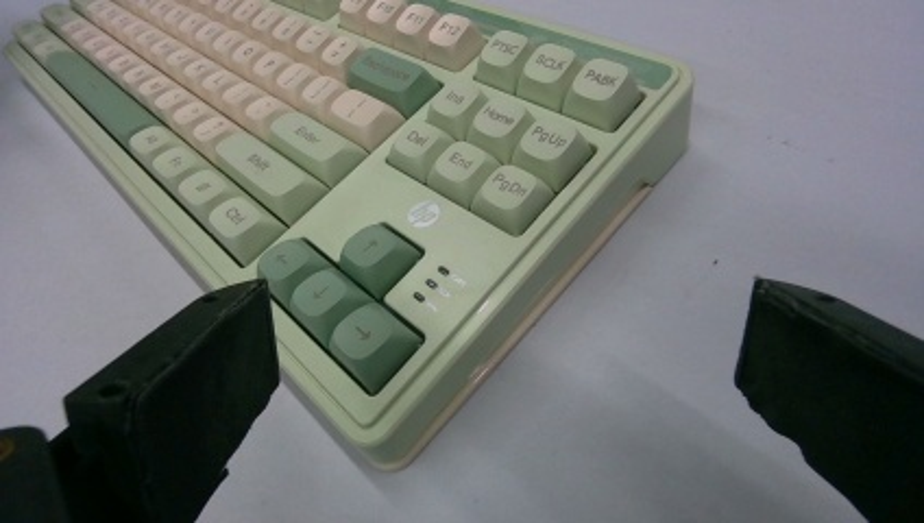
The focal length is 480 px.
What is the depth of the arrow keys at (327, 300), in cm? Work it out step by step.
Real span ≈ 1.6 cm
Endpoints: (304, 323), (348, 281)
Apparent span = √((348 - 304)² + (323 - 281)²) = 61 px
Depth = focal length · real span / apparent span = 480 · 1.6 / 61 = 12.6 cm
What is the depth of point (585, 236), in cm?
14.2
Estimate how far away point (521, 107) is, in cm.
14.5
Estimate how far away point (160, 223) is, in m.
0.166
